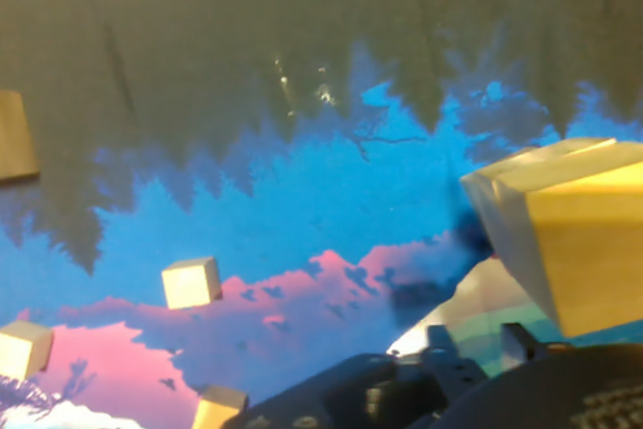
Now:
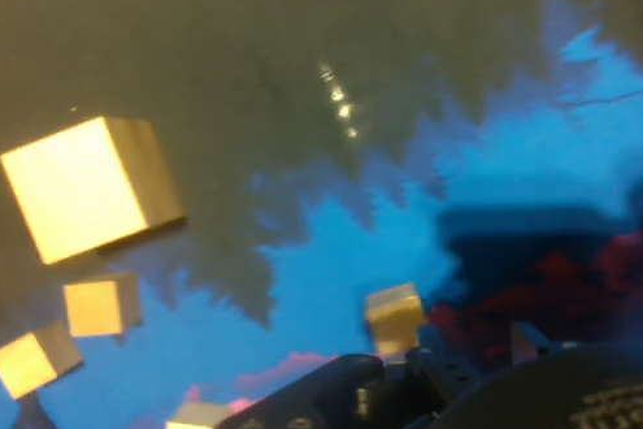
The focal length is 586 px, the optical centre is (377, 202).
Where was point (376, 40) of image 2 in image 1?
[214, 59]
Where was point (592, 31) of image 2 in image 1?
[387, 84]
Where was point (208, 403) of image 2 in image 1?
[35, 324]
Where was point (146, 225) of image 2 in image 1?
out of view
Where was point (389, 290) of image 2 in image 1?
[194, 259]
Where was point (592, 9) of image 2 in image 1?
[388, 67]
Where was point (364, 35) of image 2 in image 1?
[205, 54]
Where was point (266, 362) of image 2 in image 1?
[87, 300]
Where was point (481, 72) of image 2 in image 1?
[294, 100]
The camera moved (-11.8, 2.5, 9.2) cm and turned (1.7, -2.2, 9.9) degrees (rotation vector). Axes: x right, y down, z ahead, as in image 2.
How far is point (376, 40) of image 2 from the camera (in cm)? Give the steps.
Match in image 1: (214, 59)
Lens distortion: small
Corrected for the turn = (214, 59) rotated by (-1.7, 2.2, -9.9) degrees = (219, 106)
Disparity in x = 219 − 376 = -157 px
Pixels from centre = 219 − 377 = -158 px
Depth = (focal length × move right − pixels from centre × move ahead) / disparity = (586 × (-11.8) − (-158) × 9.2) / (-157) = (-6914.8 − (-1453.6)) / (-157) = -5461.2 / (-157) = 34.8 cm
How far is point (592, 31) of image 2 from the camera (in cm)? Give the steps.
Match in image 1: (387, 84)
Lens distortion: small
Corrected for the turn = (387, 84) rotated by (-1.7, 2.2, -9.9) degrees = (390, 100)
Disparity in x = 390 − 592 = -202 px
Pixels from centre = 390 − 377 = 13 px
Depth = (focal length × move right − pixels from centre × move ahead) / disparity = (586 × (-11.8) − 13 × 9.2) / (-202) = (-6914.8 − 119.6) / (-202) = -7034.4 / (-202) = 34.8 cm
